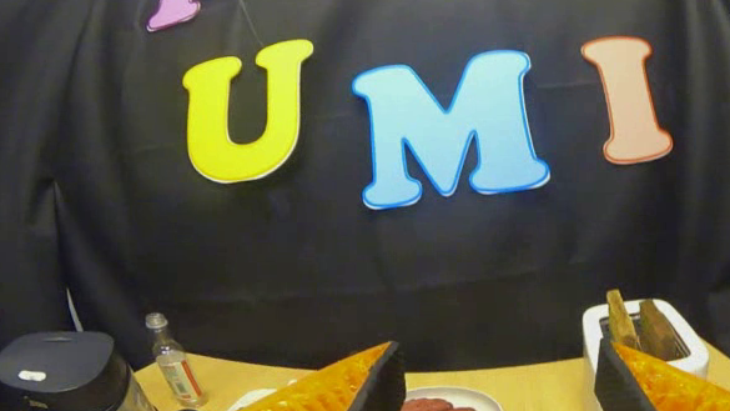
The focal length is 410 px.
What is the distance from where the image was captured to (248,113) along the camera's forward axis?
0.801 metres

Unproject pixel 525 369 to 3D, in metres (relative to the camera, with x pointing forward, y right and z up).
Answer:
(0.620, 0.263, -0.340)

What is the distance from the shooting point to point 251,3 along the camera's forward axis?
81.8 centimetres

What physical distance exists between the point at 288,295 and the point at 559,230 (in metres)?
0.554

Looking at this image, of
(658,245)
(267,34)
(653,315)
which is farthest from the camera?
(267,34)

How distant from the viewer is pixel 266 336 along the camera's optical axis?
0.812 m

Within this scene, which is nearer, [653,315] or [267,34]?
[653,315]

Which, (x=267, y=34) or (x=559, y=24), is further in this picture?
(x=267, y=34)

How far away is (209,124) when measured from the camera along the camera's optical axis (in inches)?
31.78

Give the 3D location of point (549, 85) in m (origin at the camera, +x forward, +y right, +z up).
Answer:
(0.688, 0.351, 0.270)

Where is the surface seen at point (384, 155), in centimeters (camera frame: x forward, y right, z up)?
(74.3, 3.6, 10.5)

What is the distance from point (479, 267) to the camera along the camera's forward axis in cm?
70.8

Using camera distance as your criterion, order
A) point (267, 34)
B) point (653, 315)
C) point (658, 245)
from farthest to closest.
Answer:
point (267, 34)
point (658, 245)
point (653, 315)

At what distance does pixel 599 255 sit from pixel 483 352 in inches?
12.42

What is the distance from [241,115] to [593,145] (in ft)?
2.369

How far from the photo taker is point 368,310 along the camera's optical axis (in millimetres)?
757

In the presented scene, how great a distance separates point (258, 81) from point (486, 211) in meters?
0.557

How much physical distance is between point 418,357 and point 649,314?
0.491 m

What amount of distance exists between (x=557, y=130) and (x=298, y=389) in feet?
2.375

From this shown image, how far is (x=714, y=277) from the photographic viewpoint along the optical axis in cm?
59.6

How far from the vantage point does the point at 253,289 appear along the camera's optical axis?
80.9 centimetres

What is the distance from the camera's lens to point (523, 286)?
0.690 meters
